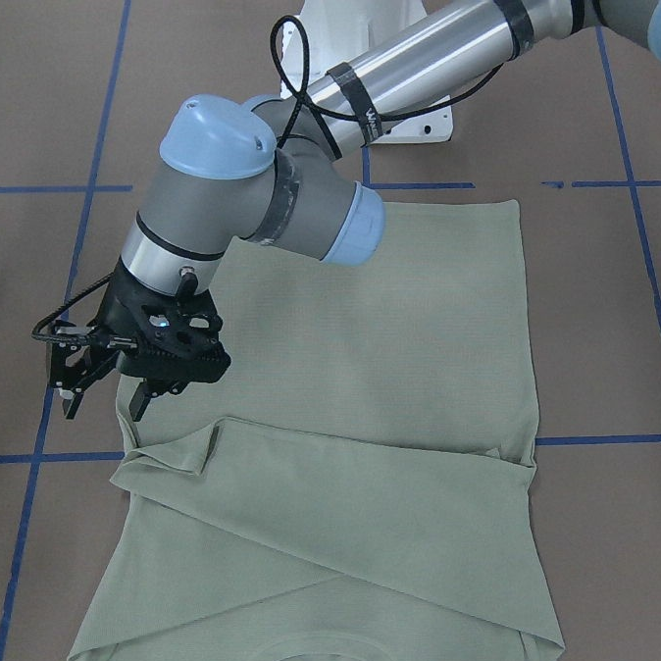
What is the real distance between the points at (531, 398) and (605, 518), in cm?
16.9
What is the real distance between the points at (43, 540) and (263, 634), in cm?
27.7
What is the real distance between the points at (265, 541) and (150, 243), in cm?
38.6
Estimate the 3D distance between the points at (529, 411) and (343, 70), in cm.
45.1
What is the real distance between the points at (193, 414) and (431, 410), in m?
0.295
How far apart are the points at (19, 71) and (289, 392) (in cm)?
71.3
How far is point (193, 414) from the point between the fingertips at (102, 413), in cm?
17.5
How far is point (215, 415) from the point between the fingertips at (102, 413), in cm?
18.0
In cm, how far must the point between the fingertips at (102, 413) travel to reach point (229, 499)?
18.9
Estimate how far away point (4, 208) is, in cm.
96.3
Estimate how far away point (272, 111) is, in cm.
65.7
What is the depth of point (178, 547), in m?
0.770
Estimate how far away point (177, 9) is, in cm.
112.7
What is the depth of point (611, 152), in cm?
105.2
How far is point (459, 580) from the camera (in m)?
0.771
